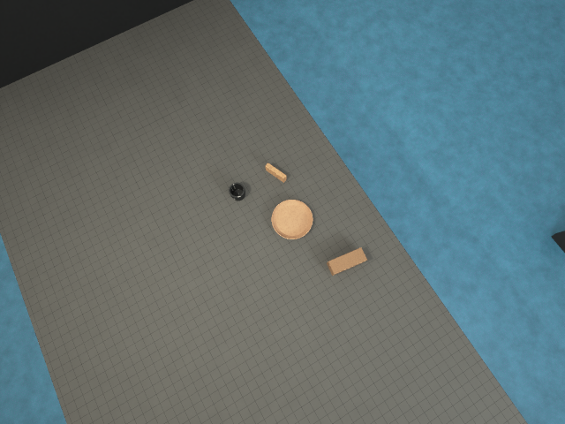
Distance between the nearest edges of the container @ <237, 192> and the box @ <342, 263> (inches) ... 10
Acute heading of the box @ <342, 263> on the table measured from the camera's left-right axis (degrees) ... 23
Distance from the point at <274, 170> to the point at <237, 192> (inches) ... 4
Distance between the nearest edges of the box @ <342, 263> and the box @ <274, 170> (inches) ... 9
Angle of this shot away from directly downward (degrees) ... 17
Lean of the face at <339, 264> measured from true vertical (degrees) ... 89
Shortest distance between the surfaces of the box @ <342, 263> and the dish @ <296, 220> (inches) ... 3
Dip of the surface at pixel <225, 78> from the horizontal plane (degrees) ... 0
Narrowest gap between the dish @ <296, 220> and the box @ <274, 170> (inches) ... 2
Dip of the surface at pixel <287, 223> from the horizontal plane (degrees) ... 0
